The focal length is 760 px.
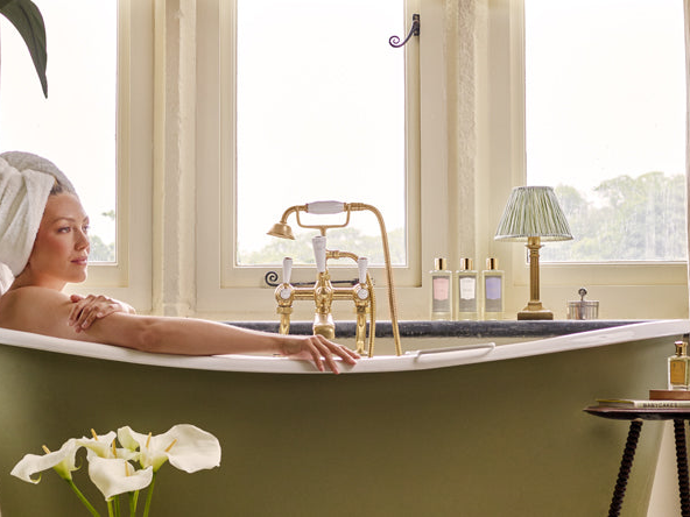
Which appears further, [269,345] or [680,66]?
[680,66]

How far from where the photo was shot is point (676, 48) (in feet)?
8.45

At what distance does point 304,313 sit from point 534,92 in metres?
1.09

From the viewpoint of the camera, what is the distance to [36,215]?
4.93ft

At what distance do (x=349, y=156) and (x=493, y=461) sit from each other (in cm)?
138

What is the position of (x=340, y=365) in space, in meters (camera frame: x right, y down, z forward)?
(-0.01, 0.20, 1.40)

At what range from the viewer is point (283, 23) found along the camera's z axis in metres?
2.63

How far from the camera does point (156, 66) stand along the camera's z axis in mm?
2579

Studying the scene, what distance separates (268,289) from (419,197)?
1.96ft

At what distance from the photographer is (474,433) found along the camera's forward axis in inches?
57.9

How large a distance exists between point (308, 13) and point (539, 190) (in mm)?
1005

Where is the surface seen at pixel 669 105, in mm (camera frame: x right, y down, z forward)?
(1089, -514, 2572)

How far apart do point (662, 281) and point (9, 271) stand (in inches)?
77.9

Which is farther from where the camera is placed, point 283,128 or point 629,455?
point 283,128

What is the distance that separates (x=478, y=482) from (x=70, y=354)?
0.81m

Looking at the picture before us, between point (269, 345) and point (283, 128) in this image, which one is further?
point (283, 128)

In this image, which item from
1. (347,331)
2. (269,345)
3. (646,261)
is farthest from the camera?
(646,261)

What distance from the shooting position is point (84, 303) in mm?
1442

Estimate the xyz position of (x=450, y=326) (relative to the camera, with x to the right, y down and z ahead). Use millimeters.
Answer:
(300, 194, 2173)

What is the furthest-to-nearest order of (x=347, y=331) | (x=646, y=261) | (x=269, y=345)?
(x=646, y=261), (x=347, y=331), (x=269, y=345)

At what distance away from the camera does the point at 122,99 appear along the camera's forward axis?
261cm

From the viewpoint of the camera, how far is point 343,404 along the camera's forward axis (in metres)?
1.44

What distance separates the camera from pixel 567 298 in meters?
2.52
